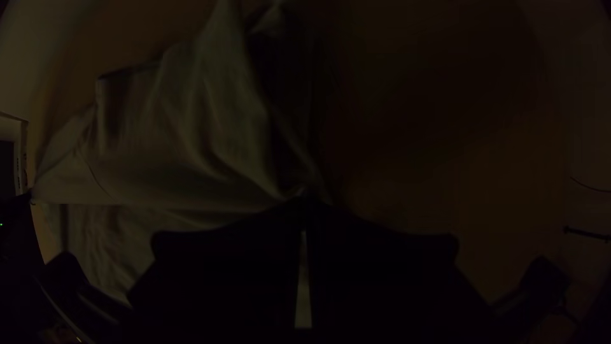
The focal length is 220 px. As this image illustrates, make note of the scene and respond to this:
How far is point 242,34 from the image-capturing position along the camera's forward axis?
112 millimetres

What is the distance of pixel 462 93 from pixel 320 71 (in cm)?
10.8

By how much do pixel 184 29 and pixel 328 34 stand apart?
12.8 centimetres

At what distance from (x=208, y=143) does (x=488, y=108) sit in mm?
203

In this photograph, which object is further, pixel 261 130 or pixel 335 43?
pixel 335 43

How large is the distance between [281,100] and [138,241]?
162 millimetres

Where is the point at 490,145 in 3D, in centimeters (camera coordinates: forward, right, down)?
(12.3, 14.3, 0.0)

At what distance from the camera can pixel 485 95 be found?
0.126m

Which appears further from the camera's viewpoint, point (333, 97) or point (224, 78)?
point (333, 97)

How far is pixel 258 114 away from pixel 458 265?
0.181m

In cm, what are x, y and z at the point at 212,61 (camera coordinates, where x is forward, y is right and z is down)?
(11.7, -5.5, -5.1)

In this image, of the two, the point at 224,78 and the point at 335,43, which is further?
the point at 335,43

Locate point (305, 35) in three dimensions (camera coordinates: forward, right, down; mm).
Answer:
(128, 1, -70)

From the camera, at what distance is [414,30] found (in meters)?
0.135

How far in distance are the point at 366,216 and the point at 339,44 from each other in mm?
116

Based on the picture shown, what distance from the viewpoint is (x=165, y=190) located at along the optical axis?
4.83 inches

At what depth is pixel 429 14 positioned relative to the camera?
0.135m

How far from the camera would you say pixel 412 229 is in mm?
126

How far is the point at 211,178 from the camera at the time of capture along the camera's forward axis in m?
0.120

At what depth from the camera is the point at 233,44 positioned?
0.113m

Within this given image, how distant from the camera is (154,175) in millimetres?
125
